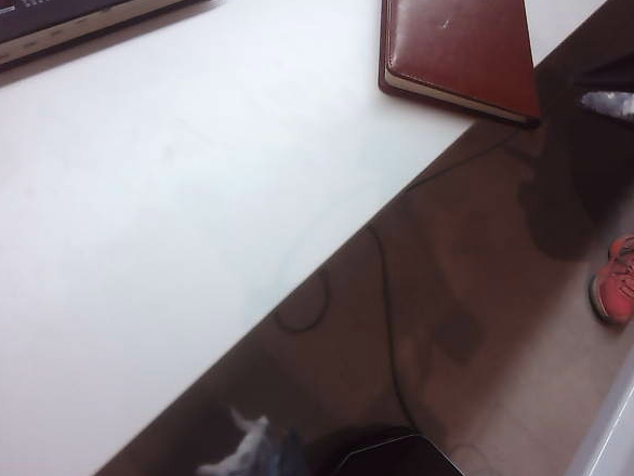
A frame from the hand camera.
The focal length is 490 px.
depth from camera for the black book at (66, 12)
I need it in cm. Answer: 33.4 centimetres.
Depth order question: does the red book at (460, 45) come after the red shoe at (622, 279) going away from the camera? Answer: No.
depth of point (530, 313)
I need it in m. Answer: 1.261 metres.
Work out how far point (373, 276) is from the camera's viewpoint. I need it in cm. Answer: 119.1 centimetres.
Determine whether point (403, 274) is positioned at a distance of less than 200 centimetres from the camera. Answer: Yes.
